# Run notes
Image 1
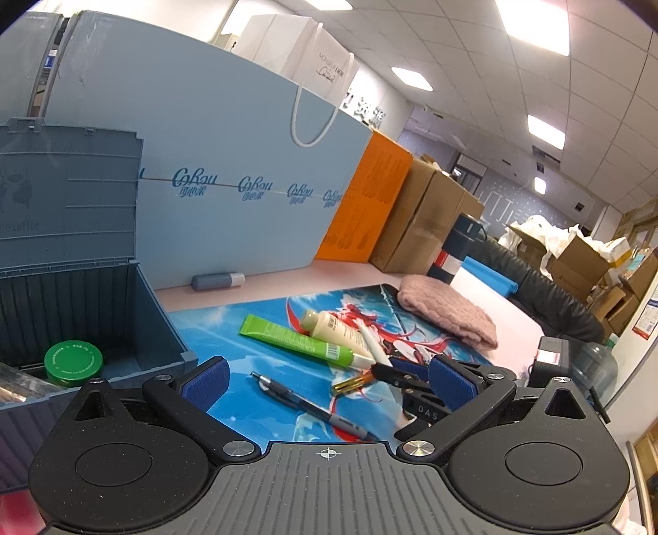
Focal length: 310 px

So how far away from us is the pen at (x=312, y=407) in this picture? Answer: about 0.9 ft
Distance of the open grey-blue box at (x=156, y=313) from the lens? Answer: about 0.6 ft
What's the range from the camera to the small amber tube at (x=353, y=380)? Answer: about 1.1 ft
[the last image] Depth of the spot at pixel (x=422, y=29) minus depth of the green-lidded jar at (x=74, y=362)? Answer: about 7.1 ft
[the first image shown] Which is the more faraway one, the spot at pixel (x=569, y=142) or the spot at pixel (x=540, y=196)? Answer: the spot at pixel (x=540, y=196)
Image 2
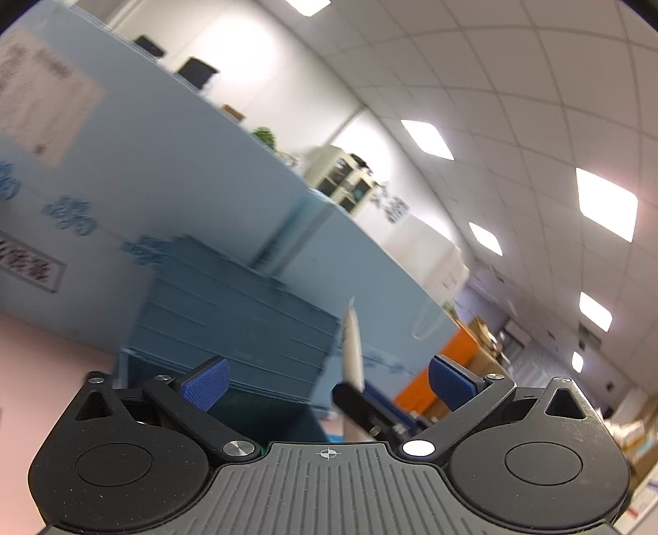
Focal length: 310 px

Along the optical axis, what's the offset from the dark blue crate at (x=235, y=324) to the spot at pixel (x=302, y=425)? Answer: about 0.2 ft
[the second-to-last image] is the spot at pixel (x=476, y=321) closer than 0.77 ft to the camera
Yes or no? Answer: no
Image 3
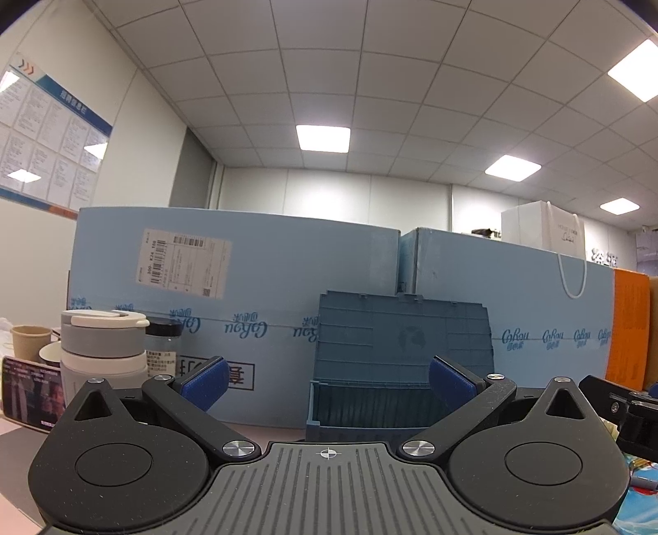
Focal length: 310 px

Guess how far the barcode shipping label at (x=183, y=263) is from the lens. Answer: about 1.2 ft
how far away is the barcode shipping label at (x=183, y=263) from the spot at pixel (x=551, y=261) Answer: about 1.8 ft
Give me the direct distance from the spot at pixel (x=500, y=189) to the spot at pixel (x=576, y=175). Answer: about 4.1 ft
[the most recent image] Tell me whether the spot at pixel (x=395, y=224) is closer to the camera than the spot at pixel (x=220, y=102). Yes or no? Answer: no
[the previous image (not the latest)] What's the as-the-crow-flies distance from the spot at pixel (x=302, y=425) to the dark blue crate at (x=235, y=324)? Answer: about 0.5 ft
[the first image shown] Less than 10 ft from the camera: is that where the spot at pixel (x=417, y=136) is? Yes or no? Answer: no
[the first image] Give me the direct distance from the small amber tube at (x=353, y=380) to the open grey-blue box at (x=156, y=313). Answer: about 0.7 ft
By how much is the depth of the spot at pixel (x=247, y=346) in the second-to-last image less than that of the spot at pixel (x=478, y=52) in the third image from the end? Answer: 6.4 ft
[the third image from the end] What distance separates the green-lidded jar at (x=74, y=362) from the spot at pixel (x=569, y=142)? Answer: about 15.1 ft
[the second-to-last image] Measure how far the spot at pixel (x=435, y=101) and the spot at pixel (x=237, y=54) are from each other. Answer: about 7.7 ft
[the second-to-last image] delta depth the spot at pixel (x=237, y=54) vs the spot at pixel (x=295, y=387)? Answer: about 8.1 ft
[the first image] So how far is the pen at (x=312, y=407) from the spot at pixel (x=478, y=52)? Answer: about 11.6 ft
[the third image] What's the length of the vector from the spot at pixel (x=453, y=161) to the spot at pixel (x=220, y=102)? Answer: about 9.0 ft
